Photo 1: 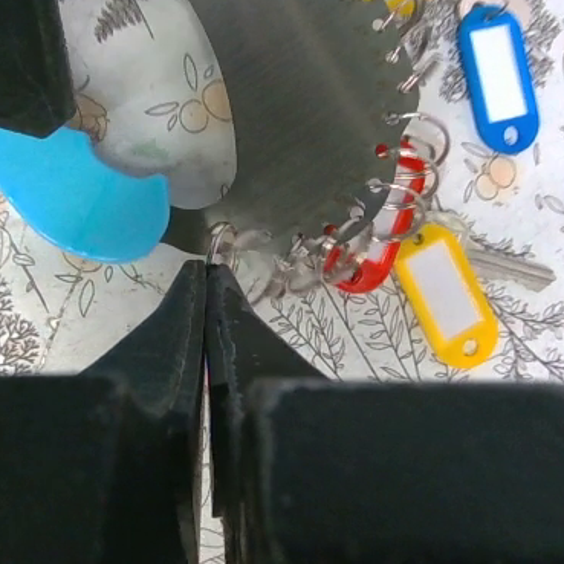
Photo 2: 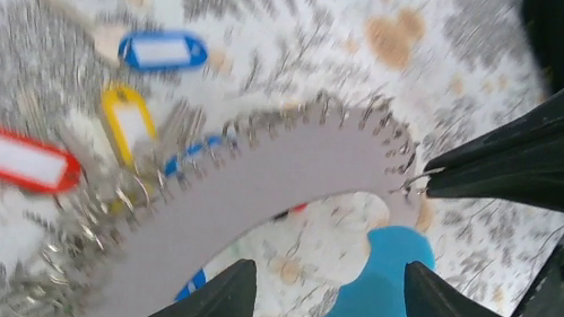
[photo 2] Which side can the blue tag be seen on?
Left.
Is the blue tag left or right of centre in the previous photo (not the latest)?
Right.
